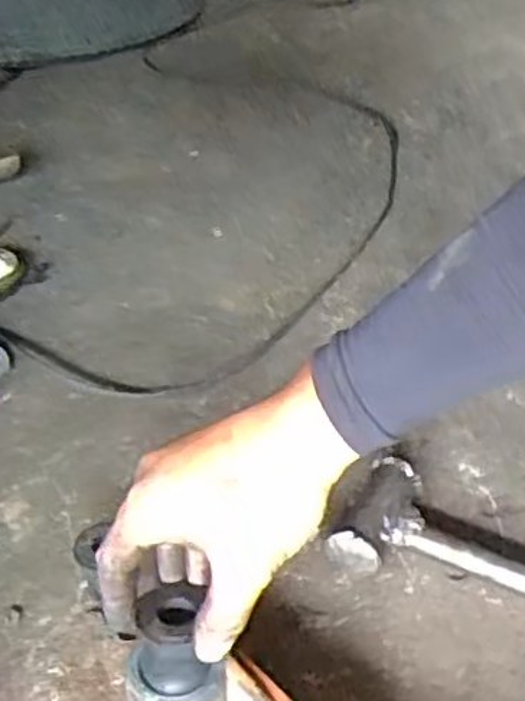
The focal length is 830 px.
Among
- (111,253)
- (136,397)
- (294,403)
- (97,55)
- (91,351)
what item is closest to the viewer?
(294,403)

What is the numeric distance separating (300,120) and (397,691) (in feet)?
3.26

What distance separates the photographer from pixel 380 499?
62.6cm

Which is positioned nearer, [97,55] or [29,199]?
[29,199]

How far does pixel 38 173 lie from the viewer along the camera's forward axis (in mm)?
1191

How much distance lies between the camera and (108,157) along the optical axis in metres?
1.26

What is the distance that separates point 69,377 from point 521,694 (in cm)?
50.9

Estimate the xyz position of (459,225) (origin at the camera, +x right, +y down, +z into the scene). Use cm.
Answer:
(26.6, -16.8, 110.9)

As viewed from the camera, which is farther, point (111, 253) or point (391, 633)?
point (111, 253)

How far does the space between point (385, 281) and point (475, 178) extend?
0.30 meters

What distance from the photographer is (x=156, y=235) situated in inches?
41.41

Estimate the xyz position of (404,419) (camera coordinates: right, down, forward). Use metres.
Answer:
(0.069, 0.033, 0.399)

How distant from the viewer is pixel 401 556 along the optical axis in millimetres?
625

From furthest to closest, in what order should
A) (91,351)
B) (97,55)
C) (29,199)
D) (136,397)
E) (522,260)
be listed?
(97,55) → (29,199) → (91,351) → (136,397) → (522,260)

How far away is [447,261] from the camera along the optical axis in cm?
39.7

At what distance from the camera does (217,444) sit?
16.63 inches

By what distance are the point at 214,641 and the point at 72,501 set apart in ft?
0.94

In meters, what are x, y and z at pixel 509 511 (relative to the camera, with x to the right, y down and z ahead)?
(0.203, 0.132, 0.667)

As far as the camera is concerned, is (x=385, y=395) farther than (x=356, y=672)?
No

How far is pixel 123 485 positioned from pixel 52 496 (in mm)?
58

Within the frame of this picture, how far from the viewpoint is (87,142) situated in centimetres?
127.4

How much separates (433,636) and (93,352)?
45.8 cm

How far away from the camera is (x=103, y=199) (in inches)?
45.65
